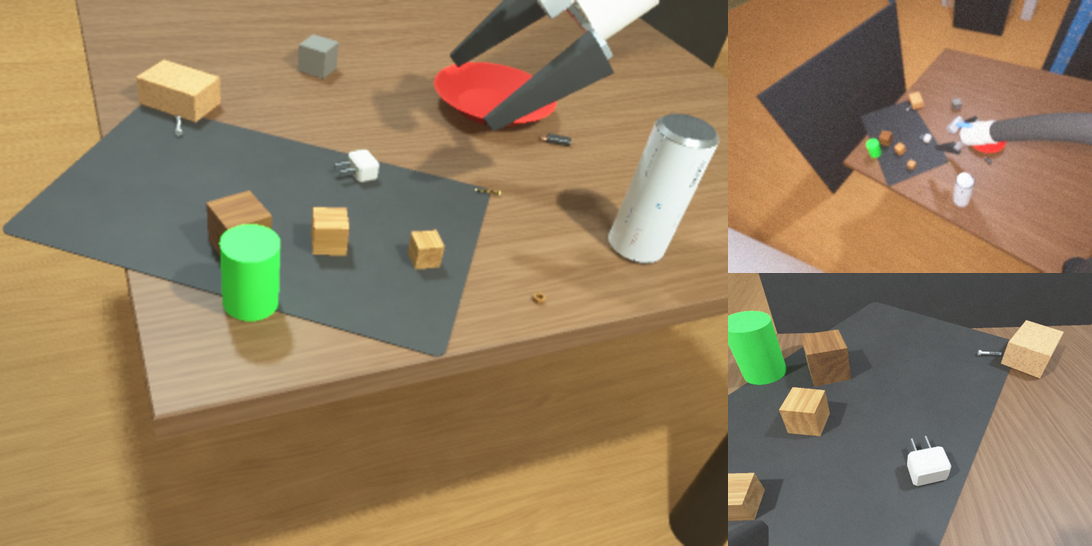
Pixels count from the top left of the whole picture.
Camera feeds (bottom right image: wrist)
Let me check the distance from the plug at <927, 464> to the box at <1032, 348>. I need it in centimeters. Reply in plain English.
The vector from the plug at <927, 464> to the box at <1032, 348> has a length of 20.4 centimeters.

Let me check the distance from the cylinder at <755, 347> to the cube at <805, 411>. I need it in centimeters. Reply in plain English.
The vector from the cylinder at <755, 347> to the cube at <805, 411> has a length of 9.5 centimeters.

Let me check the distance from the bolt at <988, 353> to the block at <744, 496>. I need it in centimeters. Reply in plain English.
The vector from the bolt at <988, 353> to the block at <744, 496> has a length of 30.7 centimeters.

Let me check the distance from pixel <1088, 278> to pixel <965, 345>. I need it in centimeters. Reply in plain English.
The vector from pixel <1088, 278> to pixel <965, 345> has a length of 63.0 centimeters.

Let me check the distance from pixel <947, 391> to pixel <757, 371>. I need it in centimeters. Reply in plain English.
The vector from pixel <947, 391> to pixel <757, 371> has a length of 20.2 centimeters.

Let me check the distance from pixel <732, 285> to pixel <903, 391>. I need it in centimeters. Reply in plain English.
The vector from pixel <732, 285> to pixel <903, 391> has a length of 233.7 centimeters.

